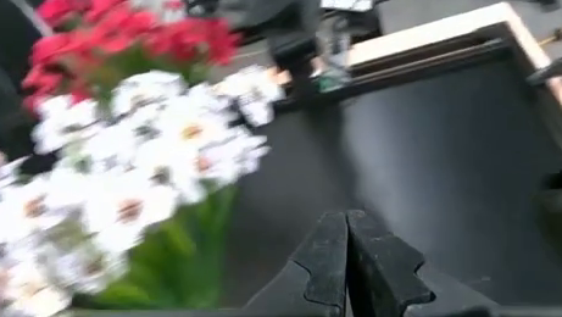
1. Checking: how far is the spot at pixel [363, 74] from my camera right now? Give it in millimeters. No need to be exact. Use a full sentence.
The spot at pixel [363, 74] lies at roughly 749 millimetres from the camera.
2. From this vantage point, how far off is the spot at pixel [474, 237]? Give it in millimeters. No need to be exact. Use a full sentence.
Along the camera's viewing axis, the spot at pixel [474, 237] is 444 millimetres out.
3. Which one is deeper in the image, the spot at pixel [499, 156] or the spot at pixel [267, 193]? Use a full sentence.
Between the spot at pixel [499, 156] and the spot at pixel [267, 193], the one that lies farther from the camera is the spot at pixel [267, 193].
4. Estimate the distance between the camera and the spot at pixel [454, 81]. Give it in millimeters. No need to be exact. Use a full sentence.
Looking through the camera, the spot at pixel [454, 81] is about 648 millimetres away.
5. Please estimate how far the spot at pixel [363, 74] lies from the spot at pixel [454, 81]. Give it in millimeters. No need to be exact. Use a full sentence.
Measured in 3D, the distance from the spot at pixel [363, 74] to the spot at pixel [454, 81] is 170 millimetres.
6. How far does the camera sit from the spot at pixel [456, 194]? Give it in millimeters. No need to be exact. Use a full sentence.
The range from the camera to the spot at pixel [456, 194] is 495 millimetres.
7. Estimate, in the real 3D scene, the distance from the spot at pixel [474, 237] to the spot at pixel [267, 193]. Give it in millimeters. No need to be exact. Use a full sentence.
distance from the spot at pixel [474, 237] to the spot at pixel [267, 193] is roughly 315 millimetres
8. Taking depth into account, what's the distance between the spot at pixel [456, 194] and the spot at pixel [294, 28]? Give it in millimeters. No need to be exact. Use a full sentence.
The actual distance between the spot at pixel [456, 194] and the spot at pixel [294, 28] is close to 308 millimetres.
